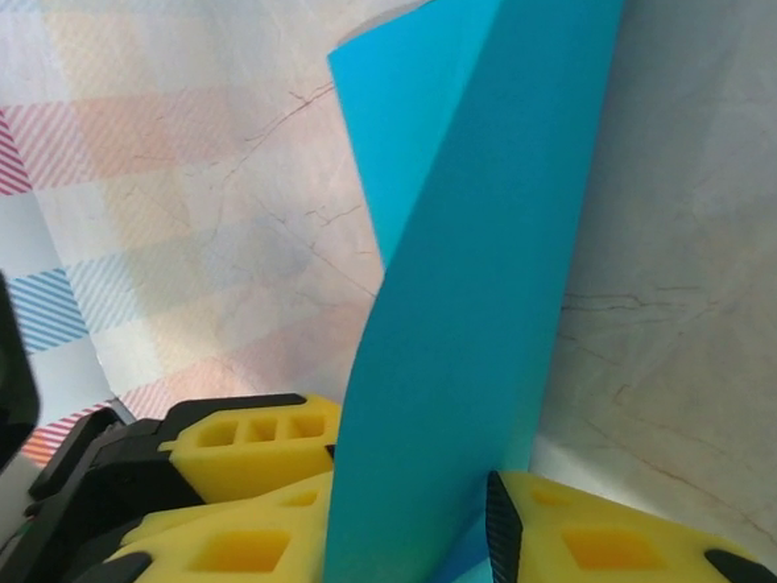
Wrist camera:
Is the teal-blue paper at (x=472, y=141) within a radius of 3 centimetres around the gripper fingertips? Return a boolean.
False
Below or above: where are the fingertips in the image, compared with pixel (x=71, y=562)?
Above
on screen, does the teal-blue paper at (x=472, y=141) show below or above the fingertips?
Above
